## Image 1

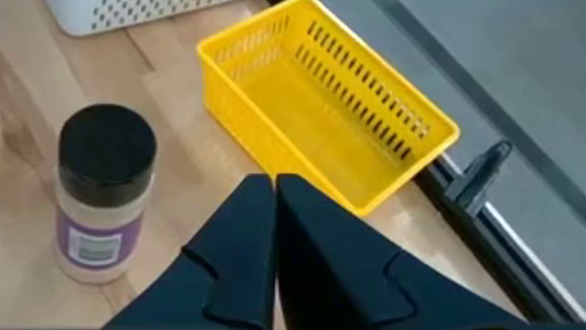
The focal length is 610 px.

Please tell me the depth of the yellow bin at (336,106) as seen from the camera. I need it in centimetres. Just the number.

46.5

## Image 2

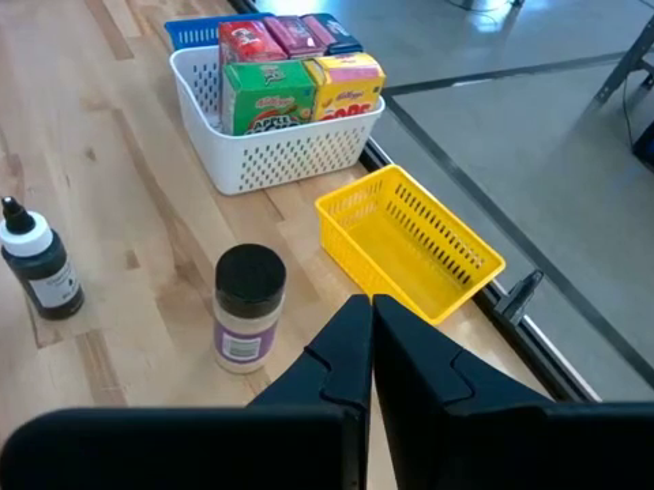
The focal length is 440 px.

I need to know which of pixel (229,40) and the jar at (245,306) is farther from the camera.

pixel (229,40)

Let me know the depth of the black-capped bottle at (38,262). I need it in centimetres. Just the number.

29.0

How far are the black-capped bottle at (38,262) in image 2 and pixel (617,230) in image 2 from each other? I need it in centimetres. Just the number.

215.6

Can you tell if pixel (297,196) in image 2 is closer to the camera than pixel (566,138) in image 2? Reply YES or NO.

YES

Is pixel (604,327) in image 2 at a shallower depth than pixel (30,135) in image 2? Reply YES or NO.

NO

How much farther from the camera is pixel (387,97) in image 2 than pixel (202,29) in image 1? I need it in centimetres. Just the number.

171.0

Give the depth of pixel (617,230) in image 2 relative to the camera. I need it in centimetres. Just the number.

188.8

